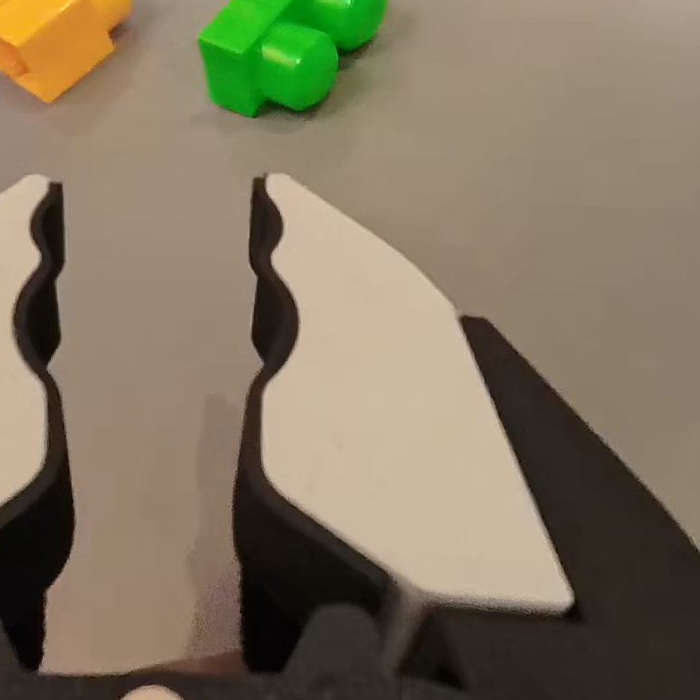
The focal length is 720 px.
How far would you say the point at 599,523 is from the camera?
0.261 ft

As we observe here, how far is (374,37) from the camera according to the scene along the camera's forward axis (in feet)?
0.852

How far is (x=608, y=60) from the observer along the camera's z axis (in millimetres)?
241

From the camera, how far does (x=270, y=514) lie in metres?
0.074

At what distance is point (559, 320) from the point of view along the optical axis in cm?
20.1

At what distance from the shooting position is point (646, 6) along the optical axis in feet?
0.822

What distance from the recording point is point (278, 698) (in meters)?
0.056

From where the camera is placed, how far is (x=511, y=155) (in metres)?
0.227

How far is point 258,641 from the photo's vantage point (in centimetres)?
17.0
